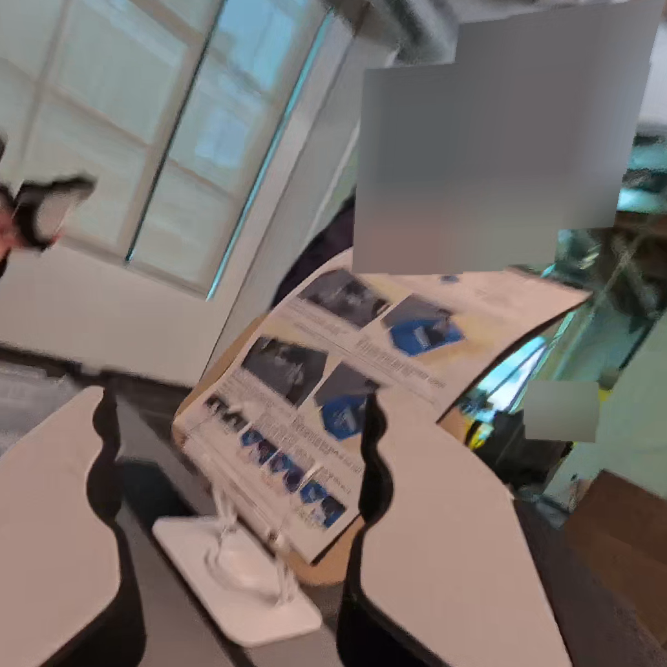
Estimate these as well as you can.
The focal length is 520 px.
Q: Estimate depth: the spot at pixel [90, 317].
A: Estimated at 321.8 cm.
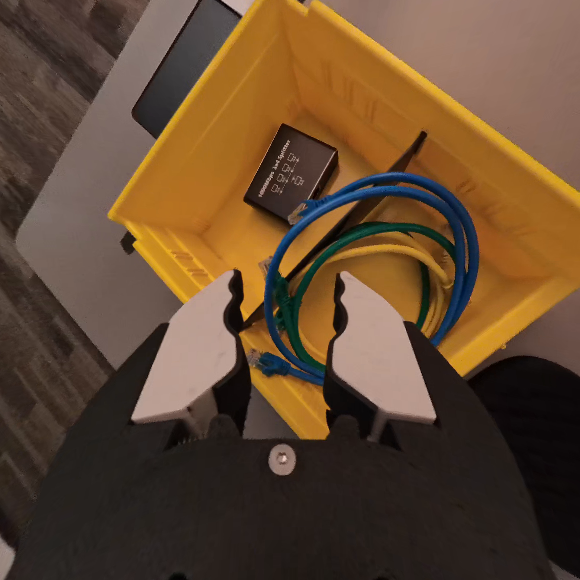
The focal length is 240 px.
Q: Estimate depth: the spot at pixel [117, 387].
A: Estimated at 6.9 cm.
